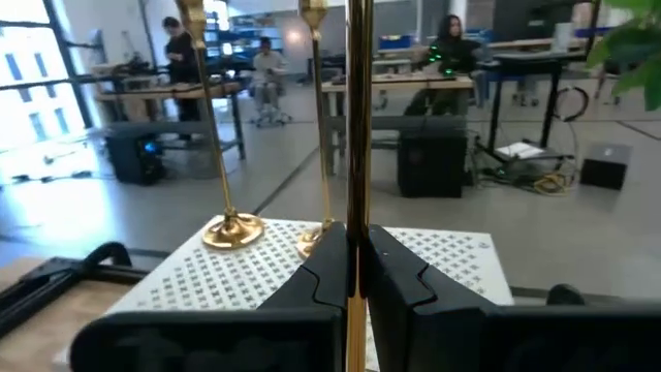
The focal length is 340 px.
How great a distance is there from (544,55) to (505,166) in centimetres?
94.3

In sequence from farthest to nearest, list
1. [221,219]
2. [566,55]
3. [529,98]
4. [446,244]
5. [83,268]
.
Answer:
[529,98], [566,55], [83,268], [221,219], [446,244]

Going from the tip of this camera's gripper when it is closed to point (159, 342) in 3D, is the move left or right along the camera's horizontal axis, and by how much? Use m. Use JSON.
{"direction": "left", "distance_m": 0.027}

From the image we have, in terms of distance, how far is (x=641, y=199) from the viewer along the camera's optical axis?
2.379 meters

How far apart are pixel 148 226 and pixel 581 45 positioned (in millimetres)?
3648

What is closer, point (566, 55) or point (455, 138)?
point (455, 138)

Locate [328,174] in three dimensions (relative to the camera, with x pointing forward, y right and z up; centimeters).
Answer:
(320.1, 0.4, 7.8)

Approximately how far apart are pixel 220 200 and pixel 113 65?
2.347 meters

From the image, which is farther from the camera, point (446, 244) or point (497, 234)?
point (497, 234)

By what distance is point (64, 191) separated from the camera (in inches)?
126.59

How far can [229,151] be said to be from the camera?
12.823 feet

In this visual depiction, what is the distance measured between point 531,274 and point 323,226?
185.7 cm

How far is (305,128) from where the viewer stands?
16.196ft

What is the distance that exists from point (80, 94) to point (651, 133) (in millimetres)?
6794

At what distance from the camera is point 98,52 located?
397.1cm

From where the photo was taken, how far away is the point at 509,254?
193.7 centimetres

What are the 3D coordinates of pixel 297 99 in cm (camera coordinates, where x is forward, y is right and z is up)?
(562.1, -51.1, 138.2)

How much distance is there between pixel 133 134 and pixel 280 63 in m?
2.676

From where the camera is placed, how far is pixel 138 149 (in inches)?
122.33

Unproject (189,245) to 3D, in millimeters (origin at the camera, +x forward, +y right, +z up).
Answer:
(362, -151, -68)

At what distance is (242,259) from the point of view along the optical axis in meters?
0.333

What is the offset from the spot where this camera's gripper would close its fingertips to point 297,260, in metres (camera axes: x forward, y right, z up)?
(0.218, -0.040, -0.058)

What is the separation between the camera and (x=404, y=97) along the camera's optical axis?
3.209 m

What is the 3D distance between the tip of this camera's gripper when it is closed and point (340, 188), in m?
2.794

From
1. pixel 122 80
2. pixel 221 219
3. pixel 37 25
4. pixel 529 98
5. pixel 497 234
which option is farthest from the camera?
pixel 529 98

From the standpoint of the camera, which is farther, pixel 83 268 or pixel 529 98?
pixel 529 98

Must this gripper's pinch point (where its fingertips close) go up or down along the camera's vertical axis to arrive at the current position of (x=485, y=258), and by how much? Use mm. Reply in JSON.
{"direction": "down", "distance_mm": 52}
